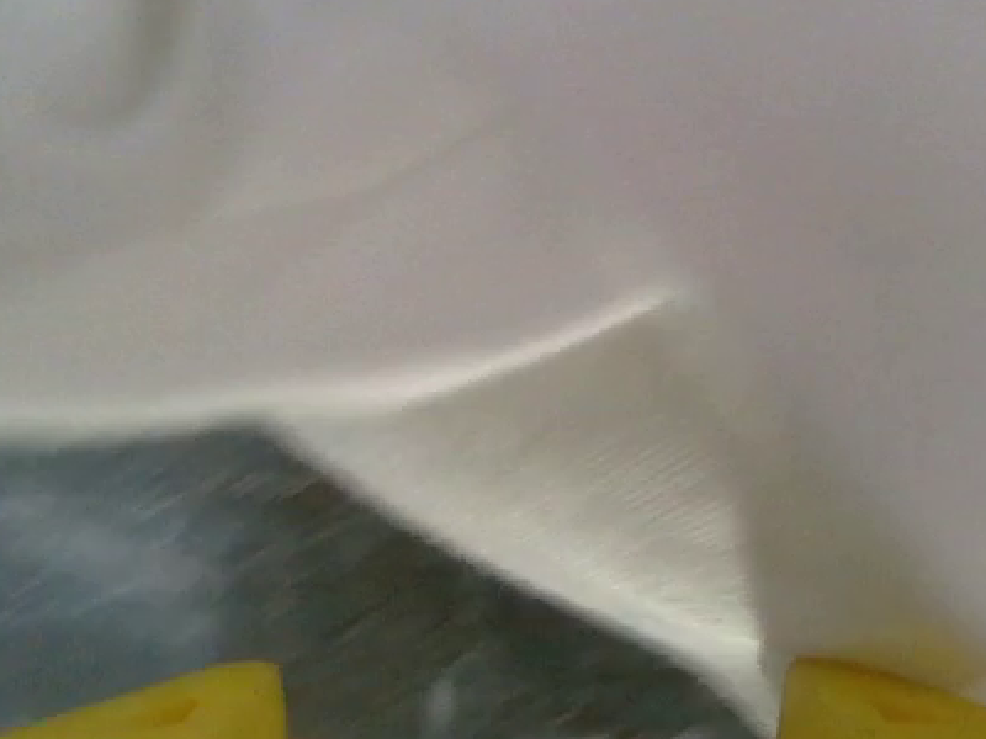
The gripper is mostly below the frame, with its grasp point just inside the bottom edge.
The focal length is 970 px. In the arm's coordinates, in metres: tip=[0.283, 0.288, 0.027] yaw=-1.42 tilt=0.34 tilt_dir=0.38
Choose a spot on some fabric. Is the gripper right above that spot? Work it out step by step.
Fabric: at (748, 185)
Spot straight below the gripper: (540, 665)
Offset right in the picture ≈ 0.021 m
Offset up in the picture ≈ 0.050 m
Picture right, in the arm's axes = (cos(yaw), sin(yaw)) = (cos(-1.42), sin(-1.42)) = (0.150, -0.989)
Picture up, in the arm's axes = (-sin(yaw), cos(yaw)) = (0.989, 0.150)
Move = offset right * picture right + offset up * picture up = 0.021 * (0.150, -0.989) + 0.050 * (0.989, 0.150) = (0.053, -0.013) m
Target = tip + move = (0.283, 0.288) + (0.053, -0.013) = (0.336, 0.275) m
Distance to move = sqrt(0.053^2 + (-0.013)^2) = 0.055 m
Lined up (within 0.02 m)? 0.055 >= 0.02, so no
